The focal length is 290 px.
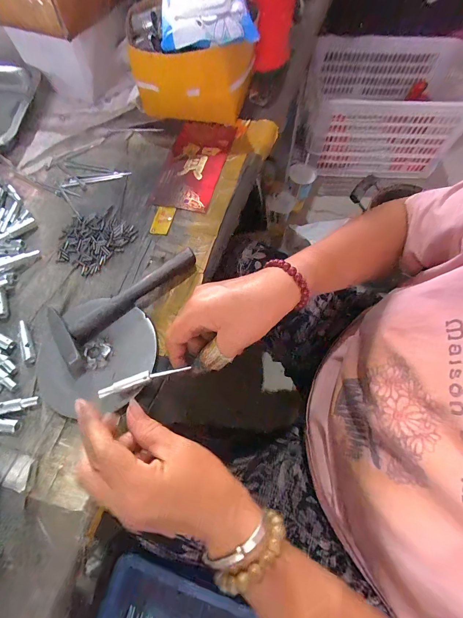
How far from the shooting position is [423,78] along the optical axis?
1353 mm

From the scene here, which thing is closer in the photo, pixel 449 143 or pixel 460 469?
pixel 460 469

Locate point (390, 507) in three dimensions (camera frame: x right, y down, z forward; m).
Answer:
(0.133, 0.166, 0.245)

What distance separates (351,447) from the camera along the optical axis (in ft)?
0.998

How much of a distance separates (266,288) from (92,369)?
0.649 ft

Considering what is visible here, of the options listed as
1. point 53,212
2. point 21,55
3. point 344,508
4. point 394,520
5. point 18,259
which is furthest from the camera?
point 21,55

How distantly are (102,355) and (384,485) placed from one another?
11.59 inches

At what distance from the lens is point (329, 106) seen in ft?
3.327

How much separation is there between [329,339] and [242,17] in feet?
1.429

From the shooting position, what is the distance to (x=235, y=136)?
1.422ft

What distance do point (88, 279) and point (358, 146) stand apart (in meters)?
1.239

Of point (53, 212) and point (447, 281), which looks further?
point (53, 212)

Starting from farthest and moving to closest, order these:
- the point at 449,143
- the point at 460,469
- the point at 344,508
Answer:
the point at 449,143
the point at 344,508
the point at 460,469

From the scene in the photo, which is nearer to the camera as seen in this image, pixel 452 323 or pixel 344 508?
pixel 452 323

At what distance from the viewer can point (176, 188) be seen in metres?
0.407

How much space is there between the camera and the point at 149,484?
21.7 centimetres

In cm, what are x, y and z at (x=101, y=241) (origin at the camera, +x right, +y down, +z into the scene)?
(-16.8, -8.8, 37.6)

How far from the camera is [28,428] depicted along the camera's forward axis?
294 millimetres

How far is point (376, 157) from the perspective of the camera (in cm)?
121.7

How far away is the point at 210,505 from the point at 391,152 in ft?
4.636

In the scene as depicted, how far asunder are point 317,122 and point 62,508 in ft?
3.918

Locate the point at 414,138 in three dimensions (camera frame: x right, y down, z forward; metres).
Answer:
(0.705, -0.655, 1.123)

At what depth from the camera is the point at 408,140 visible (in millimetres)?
1134
